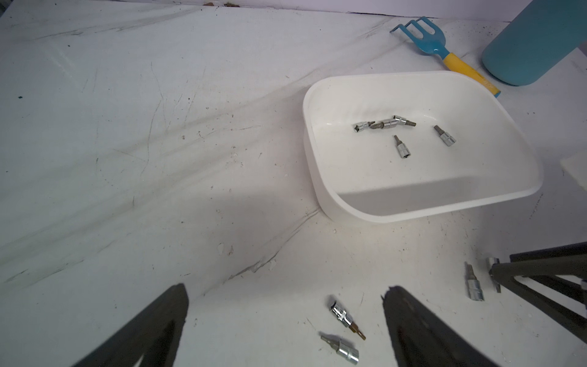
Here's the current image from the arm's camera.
Between the spot at [58, 75] and the spot at [251, 319], the one that lies farther from the camera is the spot at [58, 75].
Between the spot at [47, 31] and the spot at [425, 198], the one that lies farther from the camera is the spot at [47, 31].
Between the spot at [505, 89] and the spot at [153, 172], the one that lies farther from the camera is the spot at [505, 89].
